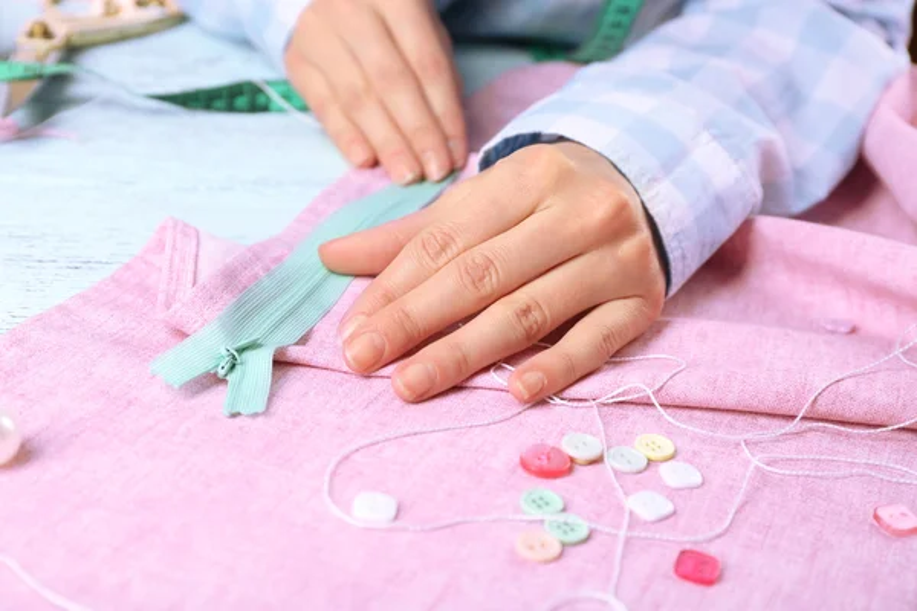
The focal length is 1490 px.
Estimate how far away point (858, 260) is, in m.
0.573
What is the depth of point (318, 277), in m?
0.551
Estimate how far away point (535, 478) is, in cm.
46.7
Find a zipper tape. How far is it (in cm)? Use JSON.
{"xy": [283, 306], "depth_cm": 52.6}
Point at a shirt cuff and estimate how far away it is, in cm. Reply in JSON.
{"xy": [656, 174], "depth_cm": 58.4}
